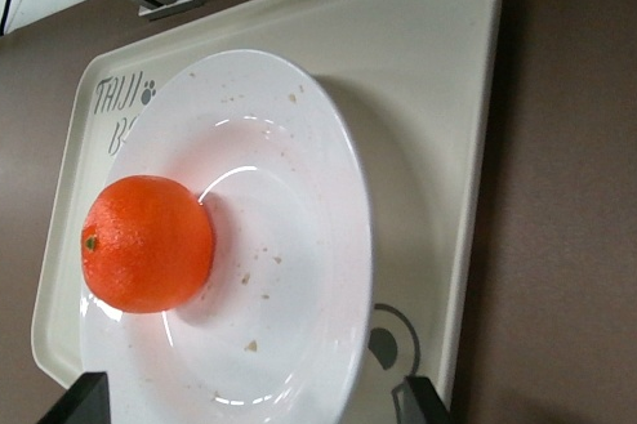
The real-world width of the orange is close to 6.8 centimetres.
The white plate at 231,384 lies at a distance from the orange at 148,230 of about 8.9 centimetres.
